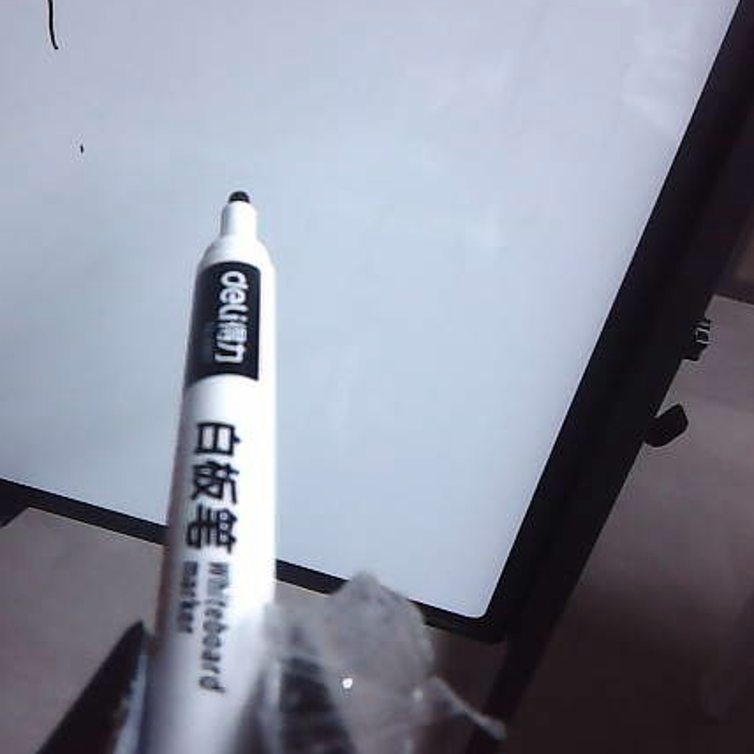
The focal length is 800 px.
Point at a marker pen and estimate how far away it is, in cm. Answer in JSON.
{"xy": [217, 576], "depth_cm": 9.5}
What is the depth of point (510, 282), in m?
0.409
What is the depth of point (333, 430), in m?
0.469
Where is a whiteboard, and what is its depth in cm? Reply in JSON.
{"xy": [448, 97], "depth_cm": 37.6}
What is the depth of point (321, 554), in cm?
51.2
